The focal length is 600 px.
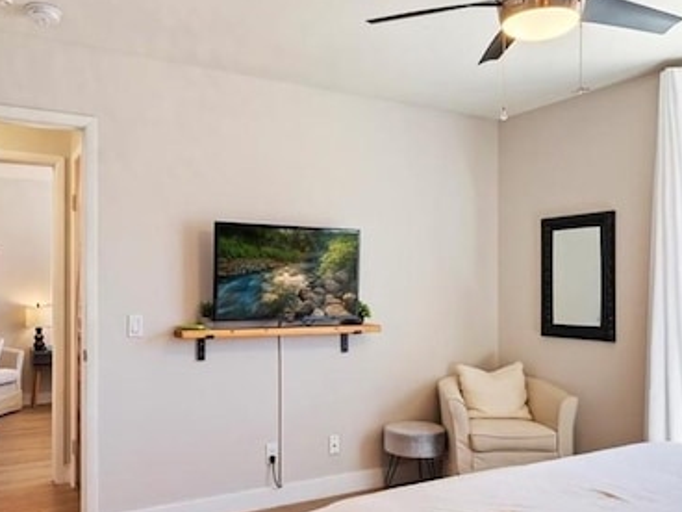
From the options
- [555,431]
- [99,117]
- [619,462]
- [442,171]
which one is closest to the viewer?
[619,462]

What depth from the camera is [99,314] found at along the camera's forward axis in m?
3.11

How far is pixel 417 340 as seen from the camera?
4.25 metres

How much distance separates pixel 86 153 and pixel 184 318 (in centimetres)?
104

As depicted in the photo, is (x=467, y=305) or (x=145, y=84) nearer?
(x=145, y=84)

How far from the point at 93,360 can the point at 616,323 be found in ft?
10.2

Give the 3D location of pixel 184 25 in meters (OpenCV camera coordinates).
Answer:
(-0.77, -1.12, 2.93)

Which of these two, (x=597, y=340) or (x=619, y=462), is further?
(x=597, y=340)

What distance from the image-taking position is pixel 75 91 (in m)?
3.13

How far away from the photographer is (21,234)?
6988 millimetres

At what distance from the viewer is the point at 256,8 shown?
2785mm

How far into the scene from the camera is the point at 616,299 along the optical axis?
3845 mm

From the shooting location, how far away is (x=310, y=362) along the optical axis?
3.78 metres

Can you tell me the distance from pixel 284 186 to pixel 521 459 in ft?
7.24

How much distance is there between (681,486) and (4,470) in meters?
4.40

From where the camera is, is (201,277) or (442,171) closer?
(201,277)

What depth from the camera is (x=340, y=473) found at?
12.6ft

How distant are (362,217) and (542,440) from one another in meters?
1.79

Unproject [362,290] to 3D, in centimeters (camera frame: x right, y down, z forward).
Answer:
(14, 24, 402)

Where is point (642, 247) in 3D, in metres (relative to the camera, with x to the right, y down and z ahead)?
(1.79, -0.04, 3.71)

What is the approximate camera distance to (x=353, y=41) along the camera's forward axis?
3.19 meters

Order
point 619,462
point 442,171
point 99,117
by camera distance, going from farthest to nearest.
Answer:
1. point 442,171
2. point 99,117
3. point 619,462

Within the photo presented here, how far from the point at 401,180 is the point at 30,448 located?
387 centimetres
